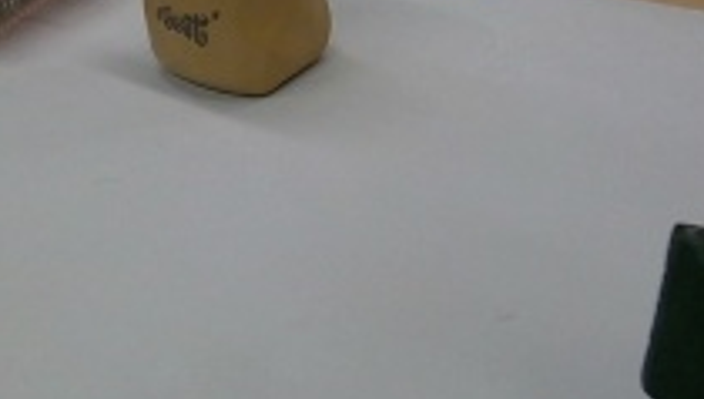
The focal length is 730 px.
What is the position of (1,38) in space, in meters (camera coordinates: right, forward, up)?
(-0.195, 0.381, 0.091)

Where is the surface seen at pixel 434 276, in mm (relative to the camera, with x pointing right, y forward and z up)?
(23, 225, -23)

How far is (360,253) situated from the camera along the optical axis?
234mm

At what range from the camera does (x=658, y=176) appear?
26.1cm

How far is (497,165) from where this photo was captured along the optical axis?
10.59 inches

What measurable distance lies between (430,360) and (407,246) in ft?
0.149

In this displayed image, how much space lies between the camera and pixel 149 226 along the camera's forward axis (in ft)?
0.807

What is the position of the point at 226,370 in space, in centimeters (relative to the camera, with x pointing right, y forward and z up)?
(-3.4, 19.6, -4.7)

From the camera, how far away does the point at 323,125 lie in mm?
295

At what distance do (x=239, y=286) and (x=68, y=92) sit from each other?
164 millimetres

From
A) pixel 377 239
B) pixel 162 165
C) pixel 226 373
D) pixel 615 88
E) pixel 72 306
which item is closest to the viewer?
pixel 226 373

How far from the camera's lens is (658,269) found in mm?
226

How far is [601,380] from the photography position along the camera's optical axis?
0.194 meters

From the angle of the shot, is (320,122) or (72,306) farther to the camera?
(320,122)

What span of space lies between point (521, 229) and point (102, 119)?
179mm

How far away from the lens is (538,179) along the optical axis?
262 millimetres

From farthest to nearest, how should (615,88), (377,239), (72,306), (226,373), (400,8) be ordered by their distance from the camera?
(400,8) → (615,88) → (377,239) → (72,306) → (226,373)

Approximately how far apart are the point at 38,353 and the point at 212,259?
0.061 m

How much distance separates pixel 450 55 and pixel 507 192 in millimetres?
103

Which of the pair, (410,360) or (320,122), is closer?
(410,360)

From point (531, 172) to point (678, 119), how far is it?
66 mm

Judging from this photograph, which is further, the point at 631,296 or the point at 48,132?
the point at 48,132

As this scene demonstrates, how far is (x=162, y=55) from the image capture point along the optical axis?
322 millimetres
